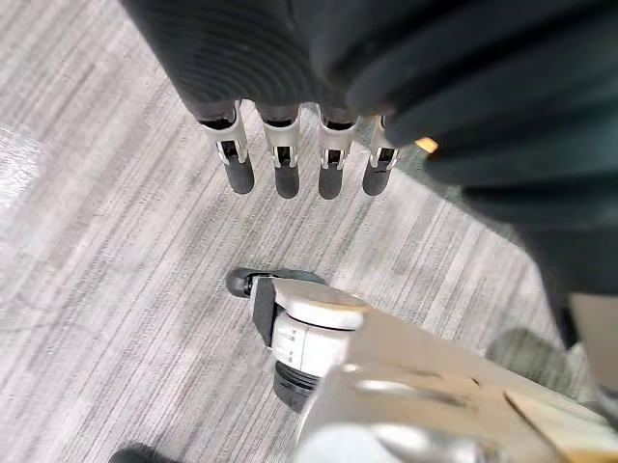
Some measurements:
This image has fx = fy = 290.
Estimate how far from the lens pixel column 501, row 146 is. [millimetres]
about 69 mm
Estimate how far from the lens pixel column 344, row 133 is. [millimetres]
about 133 mm
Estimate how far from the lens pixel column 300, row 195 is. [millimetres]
about 541 mm
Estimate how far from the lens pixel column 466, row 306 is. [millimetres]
about 586 mm
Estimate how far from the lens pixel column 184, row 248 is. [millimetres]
about 505 mm
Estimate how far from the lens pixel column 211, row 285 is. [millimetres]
about 511 mm
